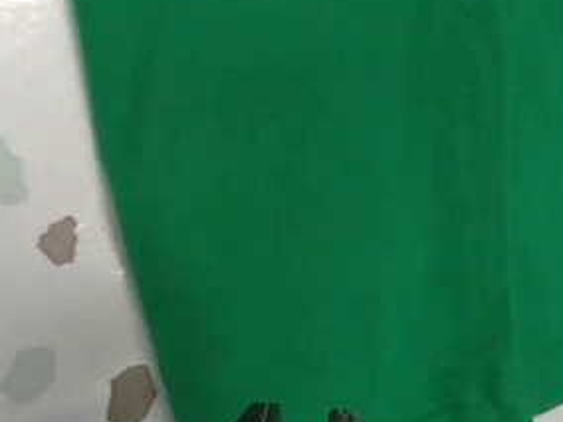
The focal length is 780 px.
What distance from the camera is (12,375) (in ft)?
0.58

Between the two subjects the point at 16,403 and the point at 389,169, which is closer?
the point at 16,403

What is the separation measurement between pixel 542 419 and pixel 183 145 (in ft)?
0.51

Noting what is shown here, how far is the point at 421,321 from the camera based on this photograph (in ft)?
0.71

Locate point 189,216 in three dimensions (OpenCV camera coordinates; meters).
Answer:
(-0.022, 0.002, 0.190)

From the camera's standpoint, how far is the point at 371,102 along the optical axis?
0.21 meters

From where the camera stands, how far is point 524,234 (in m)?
0.23

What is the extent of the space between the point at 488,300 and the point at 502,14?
0.08 metres

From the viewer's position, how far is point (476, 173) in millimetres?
222

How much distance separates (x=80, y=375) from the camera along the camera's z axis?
0.604 ft

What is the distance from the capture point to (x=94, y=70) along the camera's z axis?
0.583ft

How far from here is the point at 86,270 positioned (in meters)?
0.18

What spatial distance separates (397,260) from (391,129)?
0.04 metres

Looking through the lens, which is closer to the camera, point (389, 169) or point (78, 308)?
point (78, 308)

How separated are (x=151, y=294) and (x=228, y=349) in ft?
0.08

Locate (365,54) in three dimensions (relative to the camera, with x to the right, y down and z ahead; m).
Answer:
(0.022, -0.040, 0.204)

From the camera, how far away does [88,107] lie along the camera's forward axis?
0.18 metres

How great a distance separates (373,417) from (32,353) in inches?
3.70

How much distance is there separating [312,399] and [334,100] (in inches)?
3.13

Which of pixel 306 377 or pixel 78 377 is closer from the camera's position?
pixel 78 377

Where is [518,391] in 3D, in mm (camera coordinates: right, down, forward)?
(73, 55, 228)
